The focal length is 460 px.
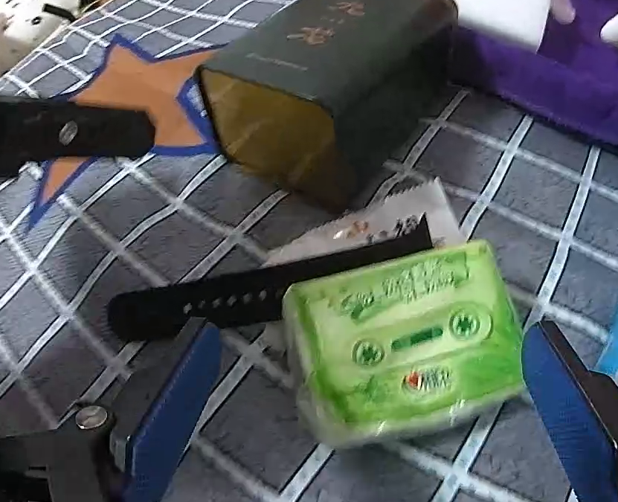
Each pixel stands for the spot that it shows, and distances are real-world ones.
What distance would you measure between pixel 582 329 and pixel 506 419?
50 millimetres

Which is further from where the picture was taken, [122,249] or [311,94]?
[122,249]

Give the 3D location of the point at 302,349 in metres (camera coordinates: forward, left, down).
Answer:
(0.143, 0.003, 0.031)

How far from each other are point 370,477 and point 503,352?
6.1cm

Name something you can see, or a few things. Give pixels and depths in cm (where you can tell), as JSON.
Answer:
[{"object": "black strap", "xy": [243, 293], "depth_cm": 16.9}, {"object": "green tissue pack", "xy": [407, 337], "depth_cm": 13.9}, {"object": "white sachet", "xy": [401, 219]}]

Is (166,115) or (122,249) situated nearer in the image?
(122,249)

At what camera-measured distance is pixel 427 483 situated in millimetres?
136

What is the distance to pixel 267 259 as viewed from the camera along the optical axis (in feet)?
0.646

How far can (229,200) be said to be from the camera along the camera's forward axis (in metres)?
0.220

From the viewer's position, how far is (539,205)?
0.194 meters

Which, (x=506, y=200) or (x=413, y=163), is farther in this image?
(x=413, y=163)

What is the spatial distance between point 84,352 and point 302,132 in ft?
0.435

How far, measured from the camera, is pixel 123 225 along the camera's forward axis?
0.216 metres

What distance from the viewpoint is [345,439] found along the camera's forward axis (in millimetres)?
132

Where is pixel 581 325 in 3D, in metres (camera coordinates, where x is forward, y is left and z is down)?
(0.158, -0.107, 0.032)

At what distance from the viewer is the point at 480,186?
206mm

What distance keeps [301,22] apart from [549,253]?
0.510 feet

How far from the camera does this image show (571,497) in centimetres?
12.1
